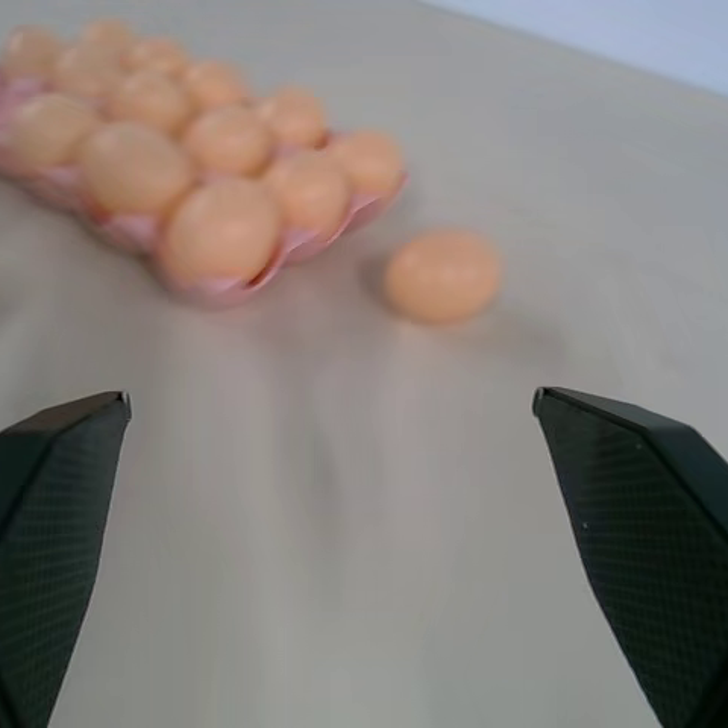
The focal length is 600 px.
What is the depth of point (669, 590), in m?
0.068
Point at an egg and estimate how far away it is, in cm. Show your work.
Location: (443, 276)
Edges: (385, 276), (501, 276)
Apparent span = 501 - 385 = 116 px
Actual span ~ 4.4 cm
Depth = focal length * actual span / apparent span = 600 * 4.4 / 116 = 22.8 cm
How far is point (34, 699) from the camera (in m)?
0.066
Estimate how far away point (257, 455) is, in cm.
19.1
